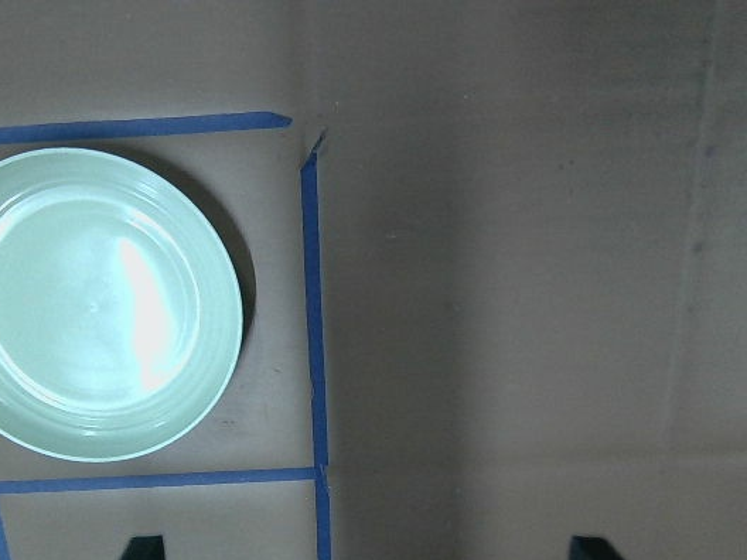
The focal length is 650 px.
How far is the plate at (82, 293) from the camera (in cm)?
41.3
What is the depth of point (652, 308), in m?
0.426
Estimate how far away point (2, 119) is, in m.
0.390
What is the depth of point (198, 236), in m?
0.402
